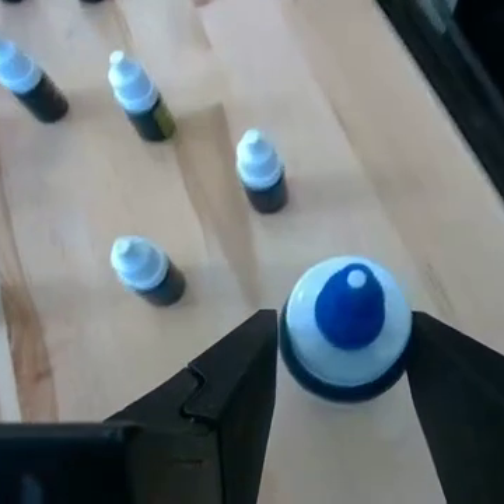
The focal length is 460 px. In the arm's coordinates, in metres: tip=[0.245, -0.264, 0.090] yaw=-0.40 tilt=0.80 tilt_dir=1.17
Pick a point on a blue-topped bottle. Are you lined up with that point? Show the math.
Blue-topped bottle: pixel (346, 329)
Where the gripper would land if lowered straight down: (349, 334)
Gap right in the image ~ -0.003 m
Gap up in the image ~ -0.004 m
Image right, in the arm's axes = (cos(yaw), sin(yaw)) = (cos(-0.40), sin(-0.40)) = (0.921, -0.389)
Image up, in the arm's axes = (-sin(yaw), cos(yaw)) = (0.389, 0.921)
Move = gap right * image right + gap up * image up = -0.003 * (0.921, -0.389) + (-0.004) * (0.389, 0.921) = (-0.004, -0.003) m
Goal = tip + move = (0.245, -0.264) + (-0.004, -0.003) = (0.241, -0.267) m
Length of the move = sqrt((-0.004)**2 + (-0.003)**2) = 0.005 m
Lined up (within 0.02 m)? 0.005 < 0.02, so yes
